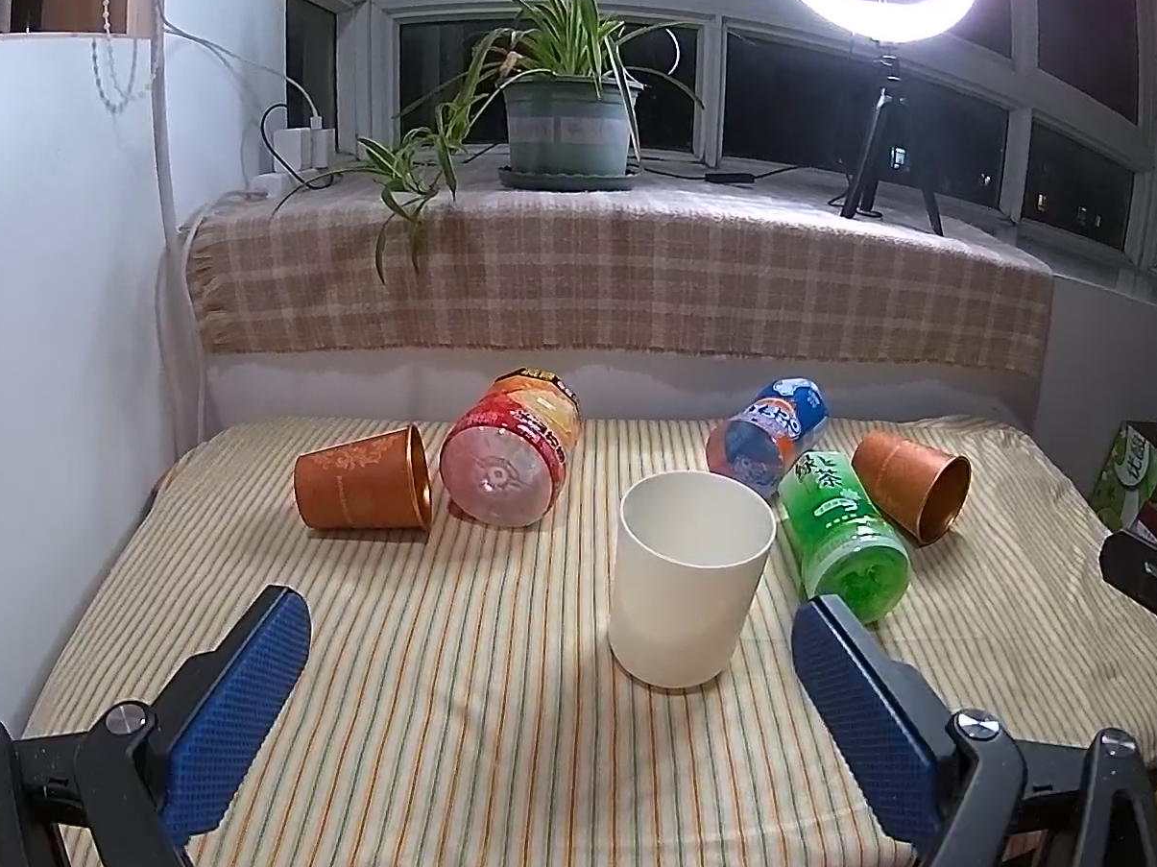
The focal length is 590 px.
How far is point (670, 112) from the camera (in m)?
1.112
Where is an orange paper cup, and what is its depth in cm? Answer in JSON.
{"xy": [373, 483], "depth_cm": 36.6}
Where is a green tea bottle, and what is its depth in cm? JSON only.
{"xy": [854, 557], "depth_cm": 29.1}
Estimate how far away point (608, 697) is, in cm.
28.2
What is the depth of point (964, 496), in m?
0.380
